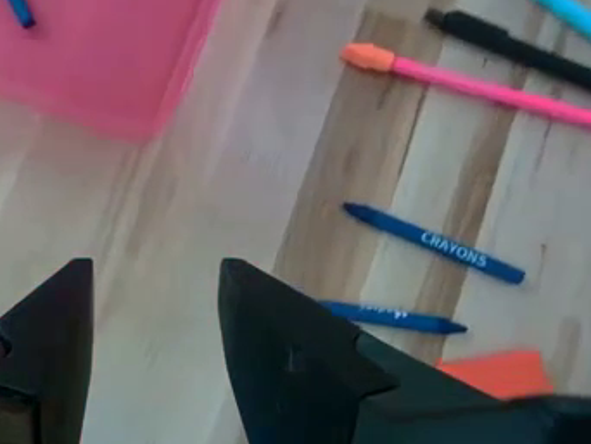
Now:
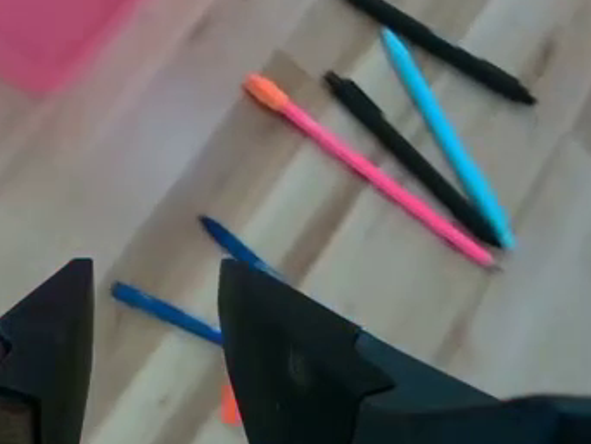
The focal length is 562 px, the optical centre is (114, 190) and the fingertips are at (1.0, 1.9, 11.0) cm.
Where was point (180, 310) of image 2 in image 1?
[355, 305]
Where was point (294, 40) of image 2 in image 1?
out of view
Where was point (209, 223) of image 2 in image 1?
[354, 208]
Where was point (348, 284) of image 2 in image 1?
[531, 225]
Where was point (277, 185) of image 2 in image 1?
[412, 146]
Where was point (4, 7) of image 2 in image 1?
[86, 72]
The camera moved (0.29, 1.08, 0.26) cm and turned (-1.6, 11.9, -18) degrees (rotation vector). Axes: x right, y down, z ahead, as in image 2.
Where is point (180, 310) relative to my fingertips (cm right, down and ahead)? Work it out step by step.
Same point in image 1: (355, 305)
Lens distortion: small
Without the rotation = (355, 305) rotated by (1.6, -11.9, 18) degrees = (186, 330)
Shift in y = 330 - 310 = 20 px
Pixels from centre = 330 - 190 = 140 px
Depth = (focal length · move down - pixels from centre · move ahead) / shift = (562 · 1.08 - 140 · 0.26) / 20 = (606.96 - 36.4) / 20 = 570.56 / 20 = 28.5 cm
Right of the camera = (x - centre x) · depth / focal length = (180 - 114) · 28.5 / 562 = 3.3 cm
Down from the camera = (y - centre y) · depth / focal length = (310 - 190) · 28.5 / 562 = 6.1 cm
Offset = (right, down, depth) - fingertips = (3.3, 6.1, 28.5) - (1.0, 1.9, 11.0) = (2.3, 4.2, 17.5) cm
Would closing now pinch that exact spot? no
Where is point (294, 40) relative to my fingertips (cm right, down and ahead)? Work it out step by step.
Same point in image 1: out of view, so can't triangulate
Estimated depth ≈ 31.4 cm
Right of the camera = (x - centre x) · depth / focal length = (294 - 114) · 31.4 / 562 = 10.1 cm
Down from the camera = (y - centre y) · depth / focal length = (40 - 190) · 31.4 / 562 = -8.4 cm
Offset = (right, down, depth) - fingertips = (10.1, -8.4, 31.4) - (1.0, 1.9, 11.0) = (9.1, -10.3, 20.4) cm
Would closing now pinch that exact spot? no
